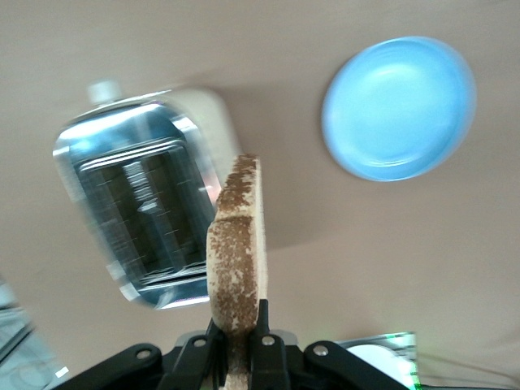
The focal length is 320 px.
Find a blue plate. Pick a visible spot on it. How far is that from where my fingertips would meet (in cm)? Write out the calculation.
Where the fingertips would meet: pixel (242, 317), depth ≈ 16.4 cm
Blue plate: pixel (398, 106), depth ≈ 45.5 cm
Ahead = object depth - fingertip depth = 45.5 - 16.4 = 29.1 cm
Right of the fingertips ≈ 20.7 cm
Down from the fingertips ≈ -19.5 cm
Straight-line distance = sqrt(ahead^2 + right^2 + down^2) = sqrt(29.1^2 + 20.7^2 + (-19.5)^2) = 40.7 cm
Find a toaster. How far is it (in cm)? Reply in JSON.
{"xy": [134, 204], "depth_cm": 35.0}
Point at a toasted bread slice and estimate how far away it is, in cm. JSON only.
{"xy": [236, 236], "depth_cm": 13.1}
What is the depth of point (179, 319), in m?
0.641
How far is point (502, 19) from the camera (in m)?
0.416
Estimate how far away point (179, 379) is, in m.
0.090
